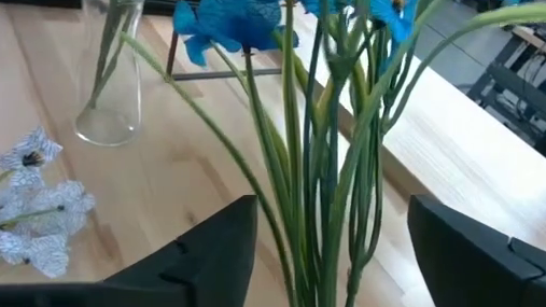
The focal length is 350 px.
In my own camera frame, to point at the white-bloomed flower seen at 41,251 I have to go down.
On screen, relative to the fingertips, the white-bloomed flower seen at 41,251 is lower.
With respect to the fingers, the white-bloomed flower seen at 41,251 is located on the left.
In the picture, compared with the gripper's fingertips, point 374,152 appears higher.
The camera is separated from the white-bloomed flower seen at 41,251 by 21.3 cm.
